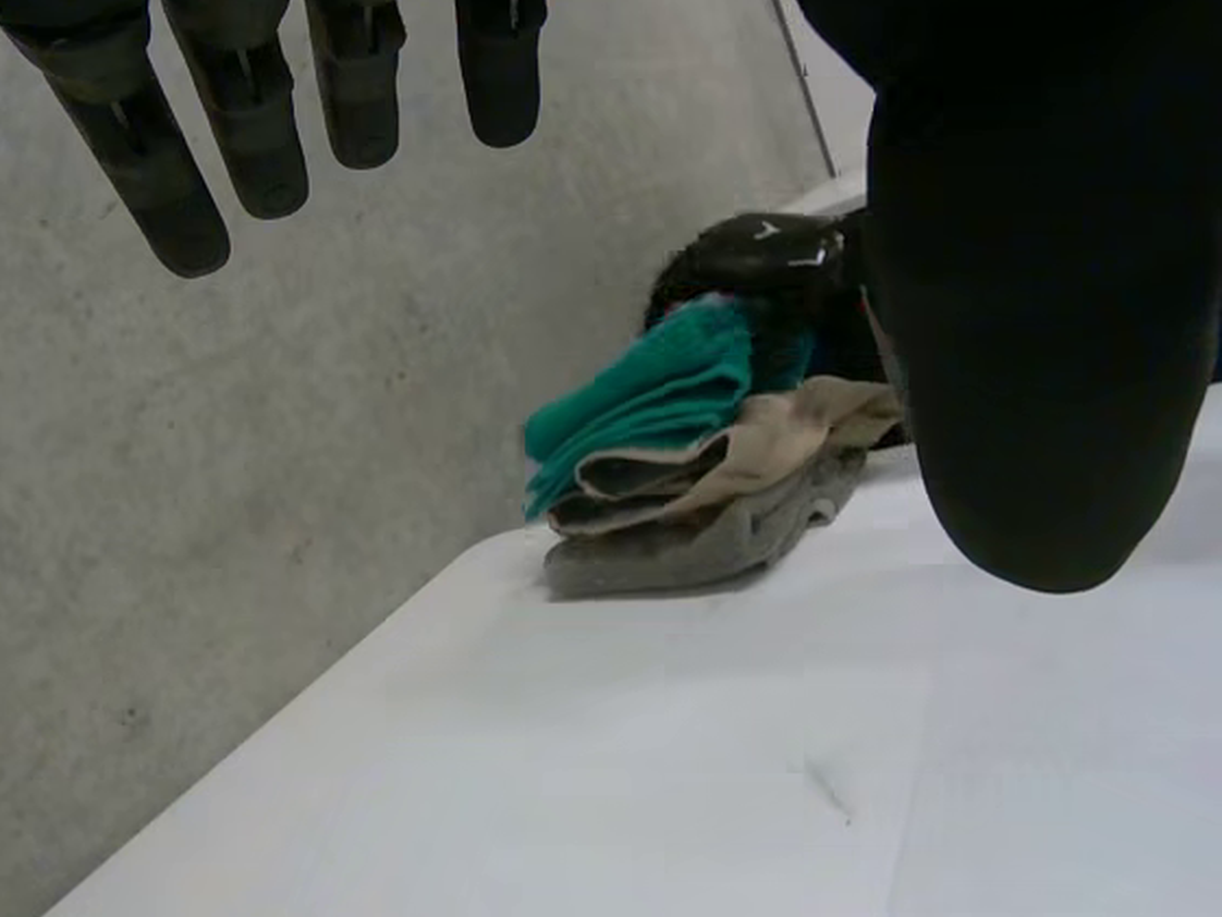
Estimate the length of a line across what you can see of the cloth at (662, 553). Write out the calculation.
Actual size ≈ 24.7 cm
Endpoints: (554, 591), (853, 489)
Apparent size = √((853 - 554)² + (591 - 489)²) = 316 px
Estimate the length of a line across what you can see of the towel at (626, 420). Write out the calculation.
Actual size ≈ 20.6 cm
Endpoints: (528, 491), (750, 333)
Apparent size = √((750 - 528)² + (491 - 333)²) = 272 px
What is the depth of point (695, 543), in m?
0.587
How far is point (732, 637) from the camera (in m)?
0.533
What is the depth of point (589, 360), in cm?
127.1
